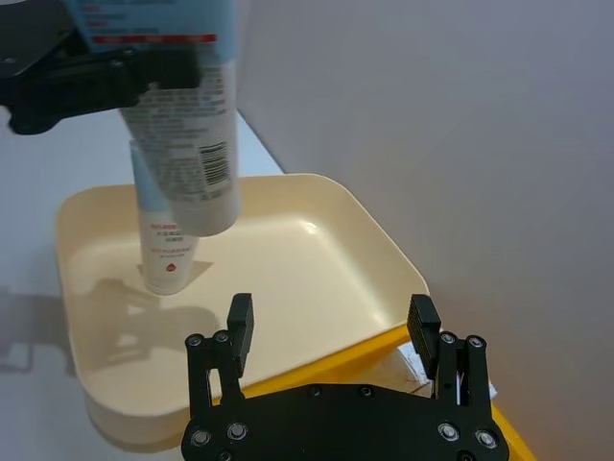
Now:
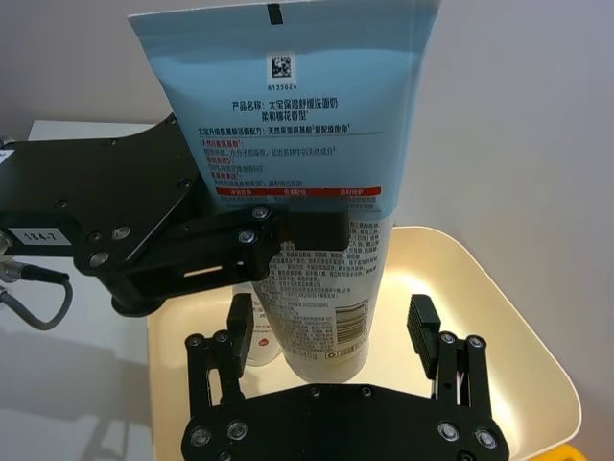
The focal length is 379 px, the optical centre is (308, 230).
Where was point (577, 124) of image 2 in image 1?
[420, 79]
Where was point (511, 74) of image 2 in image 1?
[376, 41]
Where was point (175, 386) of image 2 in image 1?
[87, 312]
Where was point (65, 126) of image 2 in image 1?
out of view
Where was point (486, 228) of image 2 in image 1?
[364, 172]
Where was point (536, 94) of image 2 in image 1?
[393, 57]
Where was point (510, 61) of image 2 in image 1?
[374, 31]
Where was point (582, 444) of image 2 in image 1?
hidden
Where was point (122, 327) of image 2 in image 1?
[29, 267]
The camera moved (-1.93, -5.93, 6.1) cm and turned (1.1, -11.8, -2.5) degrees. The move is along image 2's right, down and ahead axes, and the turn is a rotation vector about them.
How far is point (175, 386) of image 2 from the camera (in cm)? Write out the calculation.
Match in image 1: (87, 312)
Lens distortion: small
Corrected for the turn = (87, 312) rotated by (-1.1, 11.8, 2.5) degrees = (178, 305)
Parallax in y = 305 - 386 = -81 px
Pixels from centre = 305 - 230 = 75 px
Depth = (focal length · move down - pixels from centre · move ahead) / parallax = (379 · (-5.93) - 75 · 6.1) / (-81) = (-2247.47 - 457.5) / (-81) = -2704.97 / (-81) = 33.4 cm
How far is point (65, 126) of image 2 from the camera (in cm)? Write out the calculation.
Match in image 1: out of view, so can't triangulate
Estimated depth ≈ 60.6 cm
